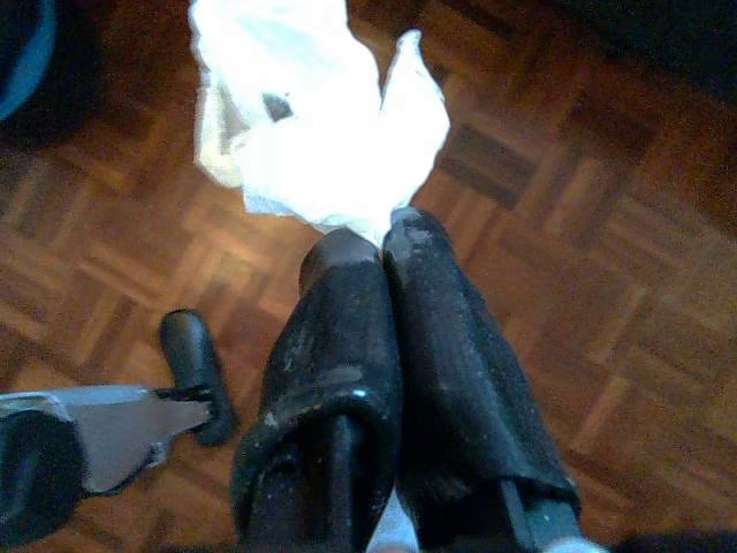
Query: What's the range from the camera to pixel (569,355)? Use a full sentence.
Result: Pixel (569,355) has a depth from the camera of 27.2 inches.
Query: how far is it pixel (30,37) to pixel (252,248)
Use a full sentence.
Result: Going straight from pixel (30,37) to pixel (252,248) covers 13.0 inches.
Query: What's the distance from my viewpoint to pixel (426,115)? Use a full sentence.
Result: The camera's distance to pixel (426,115) comes out to 4.2 inches.
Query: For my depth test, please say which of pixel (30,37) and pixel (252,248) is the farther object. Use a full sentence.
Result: Of the pair pixel (30,37) and pixel (252,248), the one farther out is pixel (252,248).
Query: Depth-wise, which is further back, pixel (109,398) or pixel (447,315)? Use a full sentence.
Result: Given pixel (109,398) and pixel (447,315), the farther one from the lens is pixel (109,398).
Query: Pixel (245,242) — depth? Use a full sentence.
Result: In camera coordinates, pixel (245,242) has a depth of 25.9 inches.
